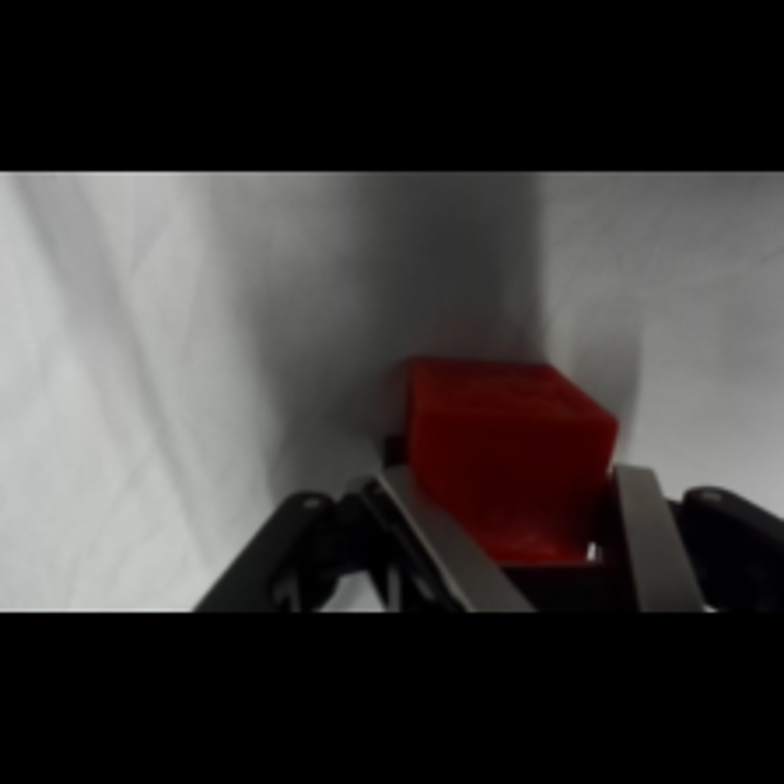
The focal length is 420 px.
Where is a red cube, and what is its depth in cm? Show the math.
Pixel: (519, 456)
Opposite edges: (411, 458), (607, 468)
Apparent size = √((607 - 411)² + (468 - 458)²) = 196 px
Actual size ≈ 5.1 cm
Depth = focal length · actual size / apparent size = 420 · 5.1 / 196 = 10.9 cm
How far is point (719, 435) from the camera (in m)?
0.168
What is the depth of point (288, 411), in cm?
16.2
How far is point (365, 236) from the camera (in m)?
0.143
